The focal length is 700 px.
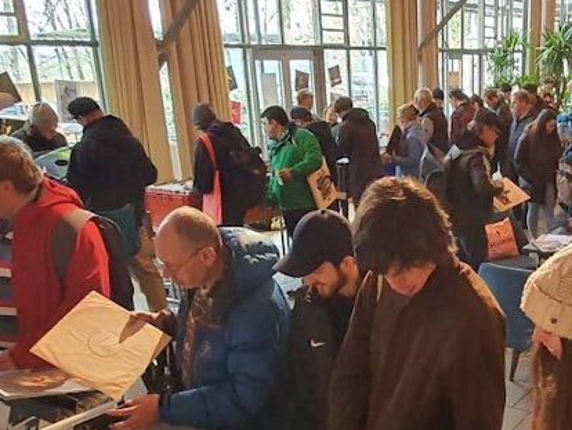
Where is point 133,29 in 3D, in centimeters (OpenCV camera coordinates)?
(-156, -182, 730)

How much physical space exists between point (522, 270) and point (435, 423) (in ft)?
6.96

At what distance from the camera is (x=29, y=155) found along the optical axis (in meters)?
2.29

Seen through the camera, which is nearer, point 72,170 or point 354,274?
point 354,274

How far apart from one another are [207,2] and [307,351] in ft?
22.8

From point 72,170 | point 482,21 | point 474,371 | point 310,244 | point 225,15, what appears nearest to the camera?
point 474,371

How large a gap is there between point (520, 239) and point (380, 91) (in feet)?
24.5

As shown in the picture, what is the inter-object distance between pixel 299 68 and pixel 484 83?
6.23 meters

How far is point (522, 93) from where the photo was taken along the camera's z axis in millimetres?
7413

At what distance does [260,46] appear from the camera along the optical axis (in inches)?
376

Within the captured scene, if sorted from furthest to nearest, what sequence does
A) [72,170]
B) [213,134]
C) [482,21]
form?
[482,21] > [213,134] > [72,170]

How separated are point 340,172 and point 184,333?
19.3 feet

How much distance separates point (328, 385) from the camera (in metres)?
1.82

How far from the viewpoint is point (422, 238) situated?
1.49 meters

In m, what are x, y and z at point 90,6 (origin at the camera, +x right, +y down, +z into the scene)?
(-2.01, -2.08, 7.39)

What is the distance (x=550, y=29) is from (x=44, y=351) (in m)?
16.4

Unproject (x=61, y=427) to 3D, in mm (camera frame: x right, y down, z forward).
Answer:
(-523, 493, 1530)

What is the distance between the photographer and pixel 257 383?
1.73m

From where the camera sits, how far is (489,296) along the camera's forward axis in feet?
5.22

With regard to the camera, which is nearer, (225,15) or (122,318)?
(122,318)

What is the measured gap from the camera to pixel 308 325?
1.85m

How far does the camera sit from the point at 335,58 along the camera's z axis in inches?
433

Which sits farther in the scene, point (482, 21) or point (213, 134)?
point (482, 21)
